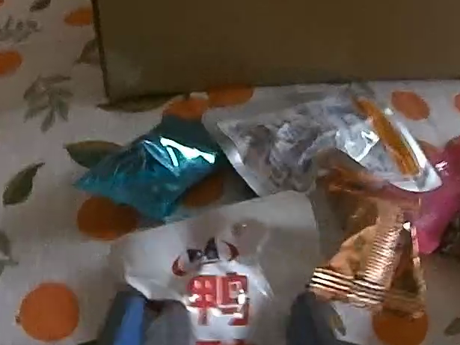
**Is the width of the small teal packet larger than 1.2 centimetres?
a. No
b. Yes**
b

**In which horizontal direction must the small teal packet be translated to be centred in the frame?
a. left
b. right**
b

